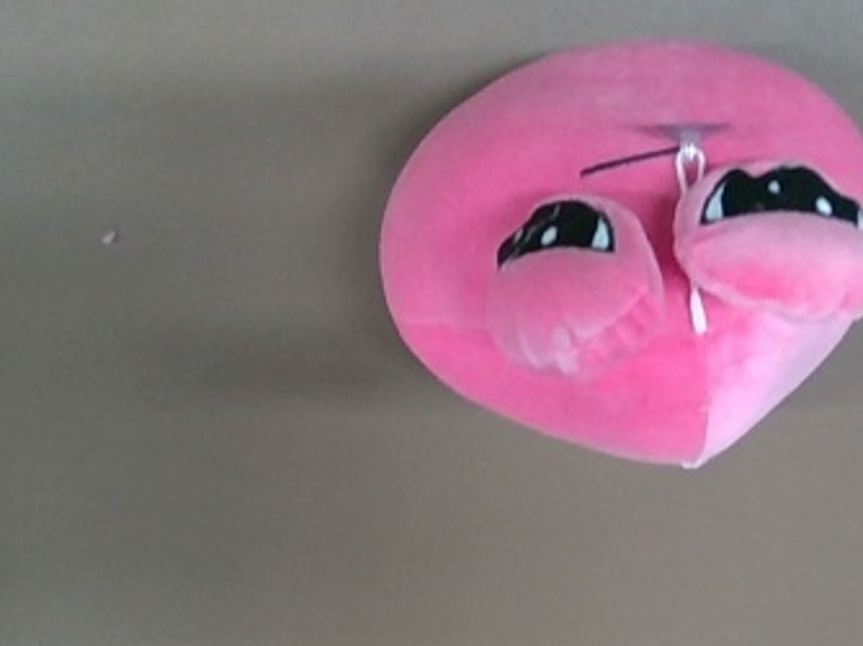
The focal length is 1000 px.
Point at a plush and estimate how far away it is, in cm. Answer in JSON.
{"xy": [632, 240], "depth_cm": 26.6}
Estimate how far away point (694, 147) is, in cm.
30.1
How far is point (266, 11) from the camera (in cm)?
41.1
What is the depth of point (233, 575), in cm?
50.7
